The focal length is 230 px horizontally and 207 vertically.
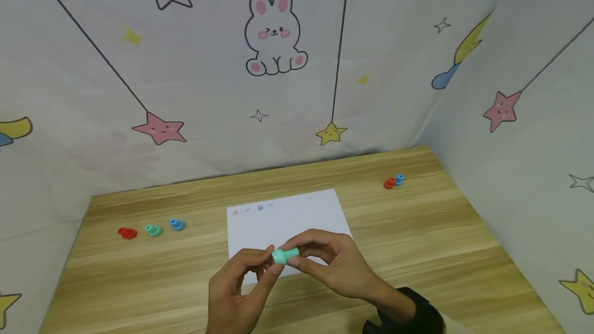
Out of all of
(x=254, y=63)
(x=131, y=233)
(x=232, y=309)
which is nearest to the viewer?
(x=232, y=309)

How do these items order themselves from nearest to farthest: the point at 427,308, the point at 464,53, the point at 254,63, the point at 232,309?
the point at 232,309, the point at 427,308, the point at 254,63, the point at 464,53

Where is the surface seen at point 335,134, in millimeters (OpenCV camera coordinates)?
(96, -100, 637)

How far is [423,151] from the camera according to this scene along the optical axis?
720mm

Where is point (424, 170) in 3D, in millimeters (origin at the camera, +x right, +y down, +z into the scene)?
(366, 12, 672)

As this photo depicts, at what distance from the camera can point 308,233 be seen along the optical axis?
336 millimetres

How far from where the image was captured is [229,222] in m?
0.579

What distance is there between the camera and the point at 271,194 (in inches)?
24.53

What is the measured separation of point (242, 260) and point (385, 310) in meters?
0.210

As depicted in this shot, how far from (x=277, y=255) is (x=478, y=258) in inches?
19.35

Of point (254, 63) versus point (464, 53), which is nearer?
point (254, 63)

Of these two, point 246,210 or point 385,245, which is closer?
point 385,245

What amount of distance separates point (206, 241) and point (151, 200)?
20.2 cm

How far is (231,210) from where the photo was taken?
0.597 m

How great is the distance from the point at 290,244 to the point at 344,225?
0.275m

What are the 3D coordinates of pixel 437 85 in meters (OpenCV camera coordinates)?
(0.314, -0.208, 0.522)

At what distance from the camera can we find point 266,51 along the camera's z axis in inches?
15.70

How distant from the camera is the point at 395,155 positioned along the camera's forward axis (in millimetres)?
702

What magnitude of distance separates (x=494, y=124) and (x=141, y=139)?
81.1cm

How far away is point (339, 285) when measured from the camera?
11.83 inches

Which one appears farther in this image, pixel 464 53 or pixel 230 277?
pixel 464 53

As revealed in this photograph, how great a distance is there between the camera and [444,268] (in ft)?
1.639

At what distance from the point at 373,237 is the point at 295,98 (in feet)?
1.349
